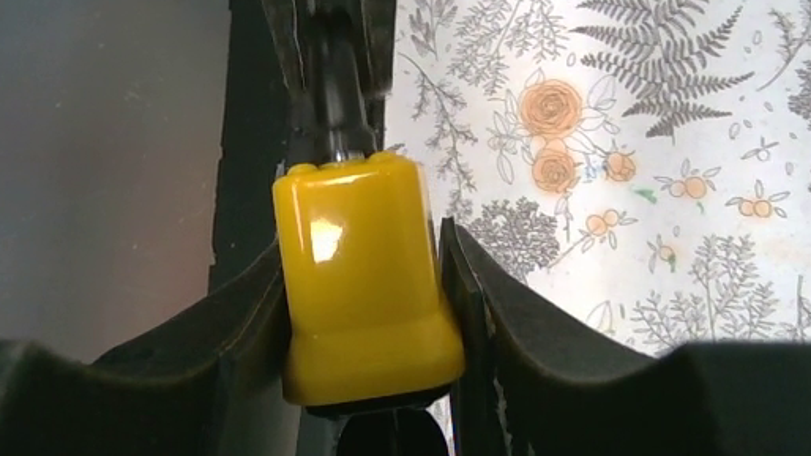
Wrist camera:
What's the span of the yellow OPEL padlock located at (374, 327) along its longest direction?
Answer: 0.034m.
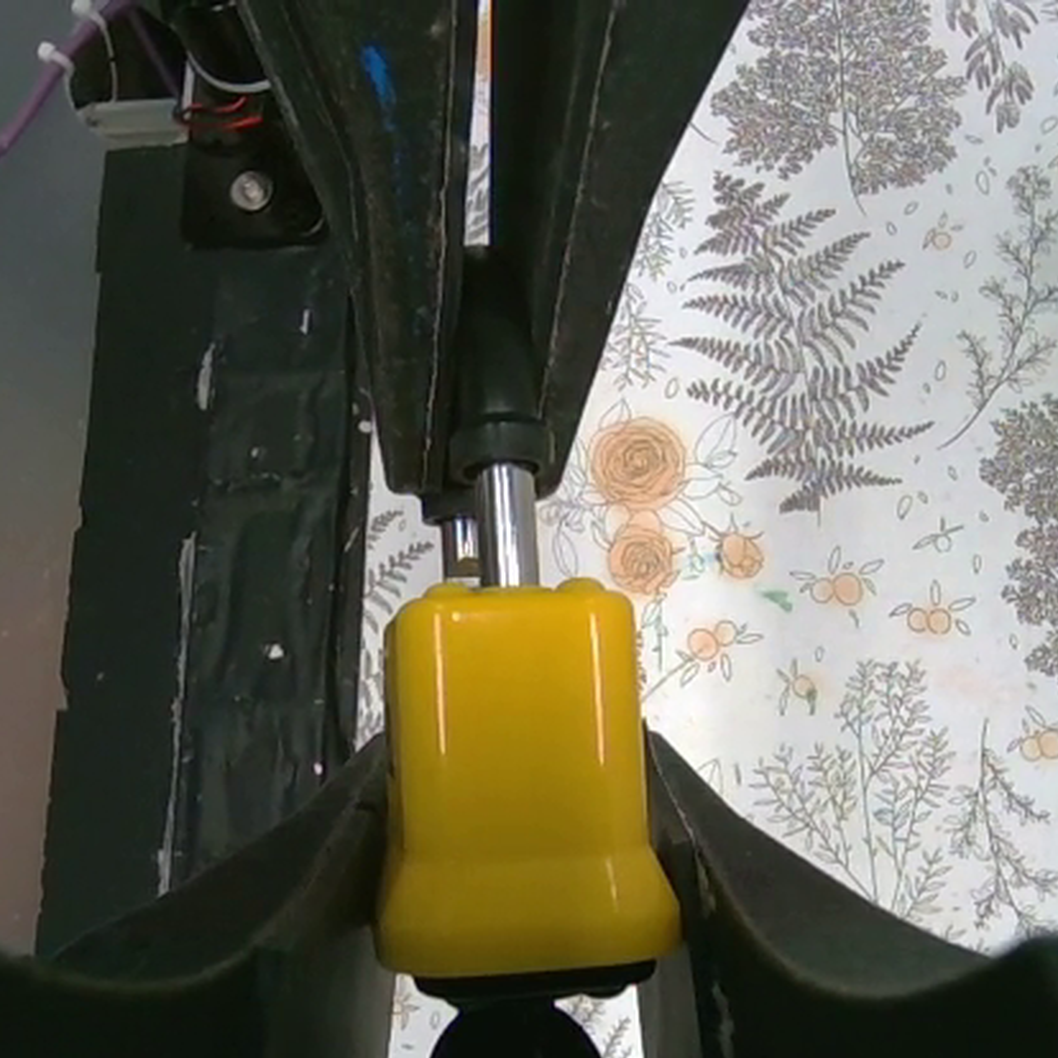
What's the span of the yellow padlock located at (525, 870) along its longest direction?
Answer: 0.035m.
